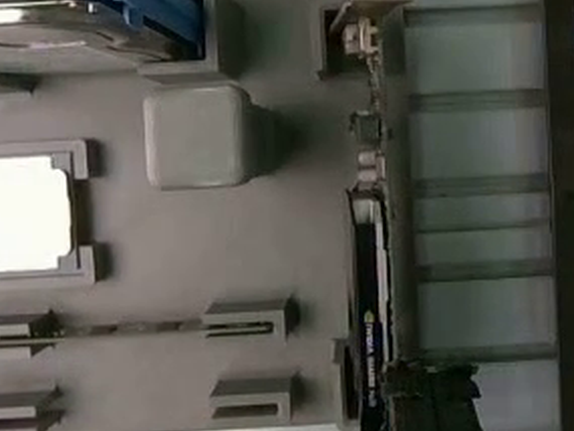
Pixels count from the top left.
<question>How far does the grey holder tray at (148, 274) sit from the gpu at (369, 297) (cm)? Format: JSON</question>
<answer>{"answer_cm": 12.8}</answer>
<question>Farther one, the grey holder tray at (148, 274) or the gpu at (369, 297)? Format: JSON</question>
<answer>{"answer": "grey holder tray"}</answer>
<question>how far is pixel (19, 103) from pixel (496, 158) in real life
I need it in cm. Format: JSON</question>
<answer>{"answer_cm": 22.2}</answer>
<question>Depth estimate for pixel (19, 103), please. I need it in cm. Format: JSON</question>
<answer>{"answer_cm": 37.8}</answer>
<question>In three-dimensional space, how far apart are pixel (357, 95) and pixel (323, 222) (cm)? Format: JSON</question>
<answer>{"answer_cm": 6.1}</answer>
